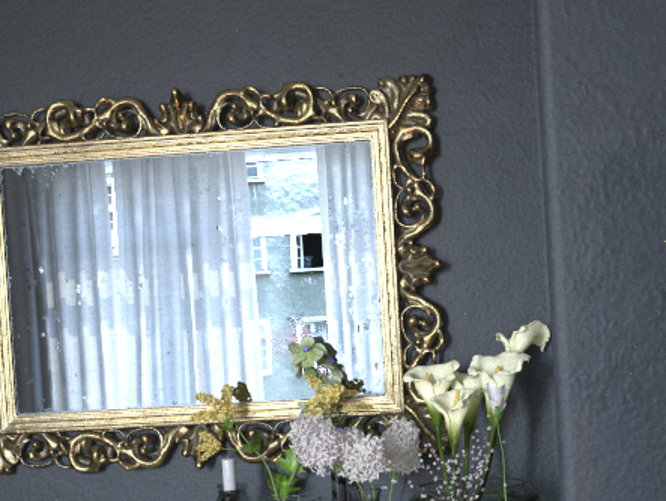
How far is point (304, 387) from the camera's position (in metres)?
2.75

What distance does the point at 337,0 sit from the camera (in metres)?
2.80

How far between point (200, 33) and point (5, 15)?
422 mm

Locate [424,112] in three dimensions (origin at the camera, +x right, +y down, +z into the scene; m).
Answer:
(0.19, -0.28, 2.73)

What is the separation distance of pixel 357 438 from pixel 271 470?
0.42m

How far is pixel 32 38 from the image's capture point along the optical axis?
2914mm

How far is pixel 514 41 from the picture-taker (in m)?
2.73

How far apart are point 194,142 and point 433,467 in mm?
829

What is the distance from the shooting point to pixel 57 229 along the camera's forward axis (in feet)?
9.38

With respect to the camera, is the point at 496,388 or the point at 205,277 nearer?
the point at 496,388

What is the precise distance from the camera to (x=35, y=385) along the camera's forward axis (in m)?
2.85

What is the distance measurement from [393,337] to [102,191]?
68 cm

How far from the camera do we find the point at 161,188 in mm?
2825

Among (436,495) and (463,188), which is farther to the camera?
(463,188)

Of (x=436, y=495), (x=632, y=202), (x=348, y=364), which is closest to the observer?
(x=632, y=202)

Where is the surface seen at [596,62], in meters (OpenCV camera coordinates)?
(0.32, -0.23, 1.61)

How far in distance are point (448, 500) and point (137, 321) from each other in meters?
0.80

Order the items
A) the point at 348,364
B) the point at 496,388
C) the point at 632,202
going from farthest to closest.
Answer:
the point at 348,364, the point at 496,388, the point at 632,202

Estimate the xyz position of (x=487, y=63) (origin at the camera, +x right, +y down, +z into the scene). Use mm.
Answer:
(316, -376, 2741)

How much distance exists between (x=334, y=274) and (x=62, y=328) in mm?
588

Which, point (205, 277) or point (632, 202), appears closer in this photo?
point (632, 202)

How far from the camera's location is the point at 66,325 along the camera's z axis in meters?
2.84

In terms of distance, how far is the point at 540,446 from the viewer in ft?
8.78
